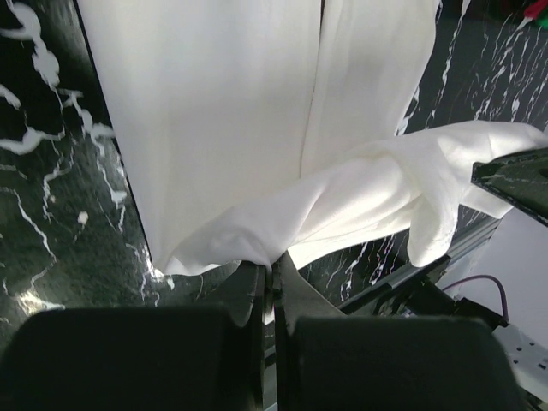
As far as I can tell, point (161, 63) is 15.3 centimetres from the camera.
As far as I can tell, point (80, 226) is 17.8 centimetres from the camera.
As far as I can tell, point (522, 276) is 72.2 centimetres from the camera.
As far as I can tell, point (472, 47) is 30.4 centimetres from the camera.
As far as I can tell, point (527, 94) is 43.8 centimetres from the camera.
As far as I can tell, point (78, 112) is 14.9 centimetres from the camera.
The estimated depth of point (497, 28) from the camera is 31.1 centimetres.
